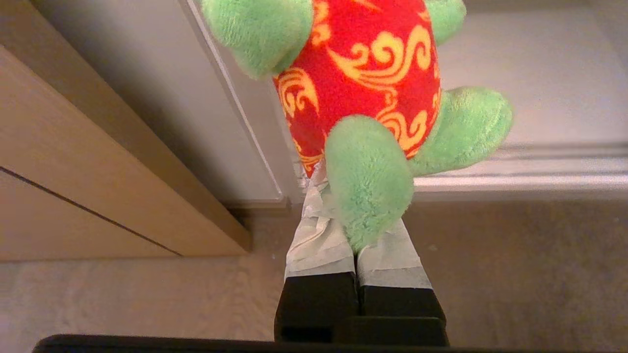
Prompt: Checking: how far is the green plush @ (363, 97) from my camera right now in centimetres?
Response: 12.9 centimetres.

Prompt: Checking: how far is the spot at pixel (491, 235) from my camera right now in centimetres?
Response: 70.7 centimetres.

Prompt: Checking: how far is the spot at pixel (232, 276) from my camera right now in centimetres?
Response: 71.5 centimetres.

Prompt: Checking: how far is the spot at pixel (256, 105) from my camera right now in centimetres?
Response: 44.4 centimetres.

